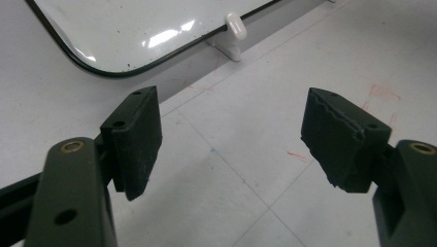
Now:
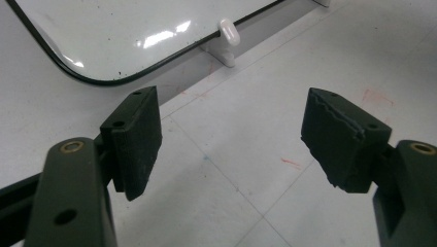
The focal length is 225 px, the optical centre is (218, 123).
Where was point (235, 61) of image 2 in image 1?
[241, 55]
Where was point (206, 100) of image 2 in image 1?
[213, 93]
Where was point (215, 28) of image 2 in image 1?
[222, 22]
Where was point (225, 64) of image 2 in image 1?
[231, 58]
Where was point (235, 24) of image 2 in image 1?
[242, 18]
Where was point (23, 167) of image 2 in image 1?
[35, 157]
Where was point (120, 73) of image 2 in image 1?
[128, 65]
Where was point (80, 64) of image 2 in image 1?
[91, 56]
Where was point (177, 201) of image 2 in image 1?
[185, 191]
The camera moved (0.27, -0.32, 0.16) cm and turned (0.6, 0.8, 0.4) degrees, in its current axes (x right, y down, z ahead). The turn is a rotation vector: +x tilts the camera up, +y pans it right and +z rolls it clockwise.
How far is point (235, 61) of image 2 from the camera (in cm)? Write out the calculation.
Same point in image 1: (241, 55)
Lens distortion: small
With the camera's turn undone = (241, 55) rotated by (-0.6, -0.8, -0.4) degrees = (237, 58)
Disparity in y = 58 - 61 = -3 px, too small to triangulate
Estimated depth ≈ 20.2 cm
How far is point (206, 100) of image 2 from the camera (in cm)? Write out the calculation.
Same point in image 1: (213, 93)
Lens distortion: small
With the camera's turn undone = (213, 93) rotated by (-0.6, -0.8, -0.4) degrees = (210, 95)
Disparity in y = 95 - 100 = -5 px, too small to triangulate
Estimated depth ≈ 17.4 cm
